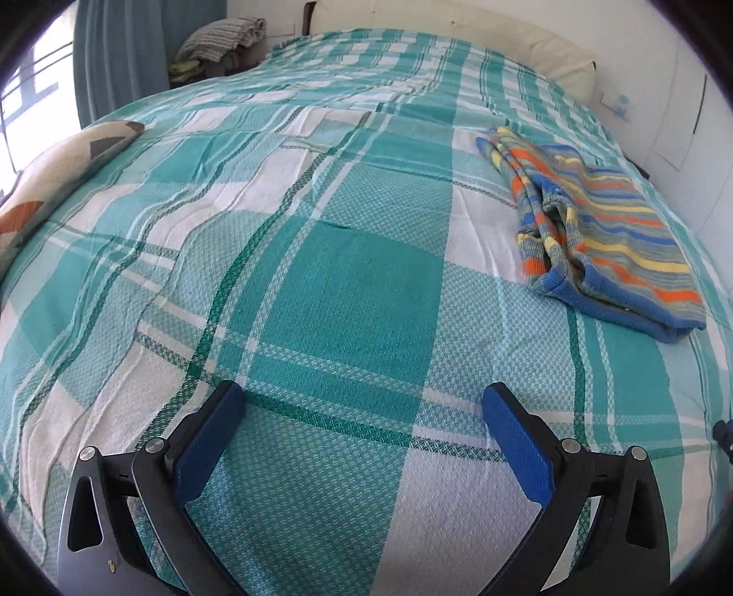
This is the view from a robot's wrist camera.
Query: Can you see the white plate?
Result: Nope.
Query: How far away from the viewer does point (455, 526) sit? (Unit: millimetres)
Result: 64
